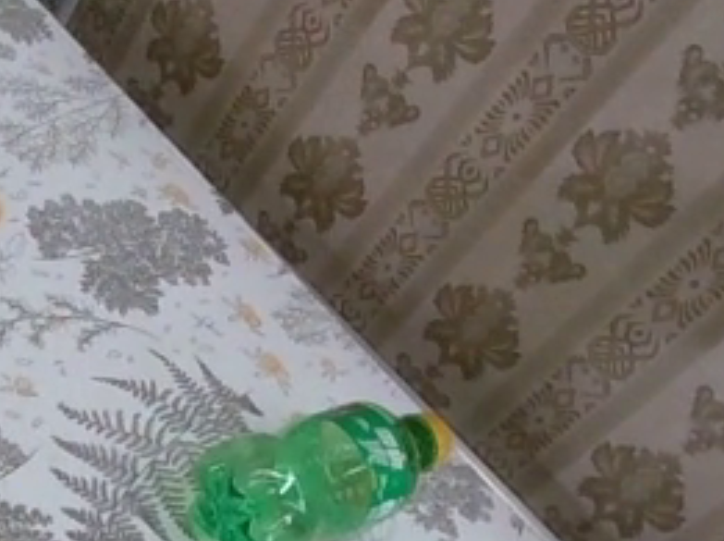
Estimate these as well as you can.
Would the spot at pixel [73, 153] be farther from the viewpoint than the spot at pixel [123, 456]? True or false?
true

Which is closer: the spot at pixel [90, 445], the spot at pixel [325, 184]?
the spot at pixel [90, 445]

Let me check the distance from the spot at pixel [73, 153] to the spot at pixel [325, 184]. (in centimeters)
approximately 18 centimetres

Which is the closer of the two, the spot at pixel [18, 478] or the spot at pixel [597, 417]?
the spot at pixel [18, 478]

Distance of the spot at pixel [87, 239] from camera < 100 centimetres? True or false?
true

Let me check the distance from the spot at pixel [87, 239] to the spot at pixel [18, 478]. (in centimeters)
approximately 17 centimetres

